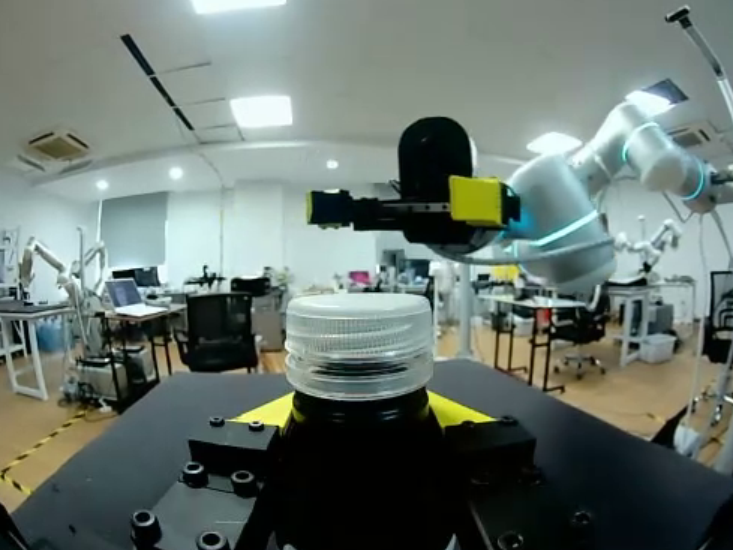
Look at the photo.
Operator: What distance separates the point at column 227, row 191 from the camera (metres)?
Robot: 4.30
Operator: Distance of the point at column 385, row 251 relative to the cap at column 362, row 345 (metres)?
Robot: 4.48
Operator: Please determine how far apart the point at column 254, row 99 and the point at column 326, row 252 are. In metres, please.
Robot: 2.45
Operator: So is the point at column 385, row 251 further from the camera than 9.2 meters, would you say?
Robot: No
